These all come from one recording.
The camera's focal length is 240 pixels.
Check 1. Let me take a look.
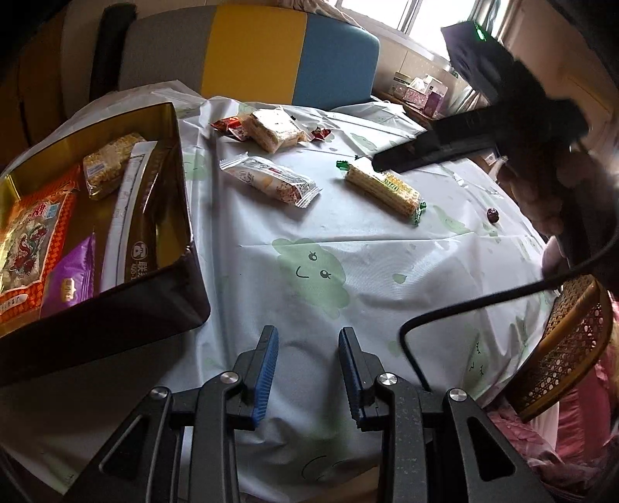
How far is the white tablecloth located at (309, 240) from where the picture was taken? 18 cm
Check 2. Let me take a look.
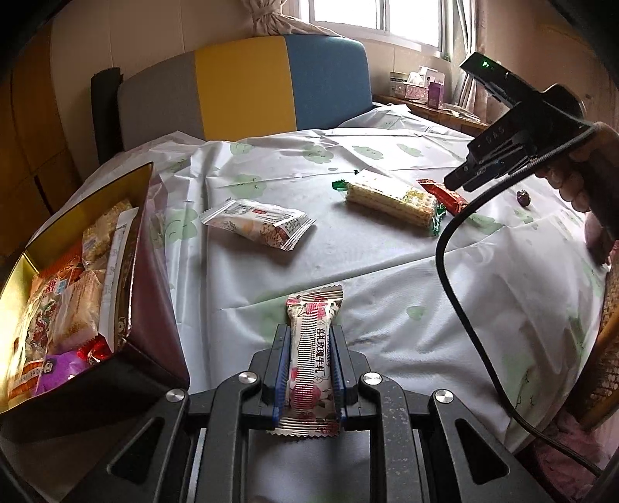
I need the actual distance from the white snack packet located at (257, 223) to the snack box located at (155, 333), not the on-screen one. 11 cm
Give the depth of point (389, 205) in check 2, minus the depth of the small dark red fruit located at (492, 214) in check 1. -13 cm
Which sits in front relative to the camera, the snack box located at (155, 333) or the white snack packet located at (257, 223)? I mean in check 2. the snack box
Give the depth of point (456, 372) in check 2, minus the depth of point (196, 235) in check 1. -5 cm
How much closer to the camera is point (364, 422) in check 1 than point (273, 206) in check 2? 14 cm
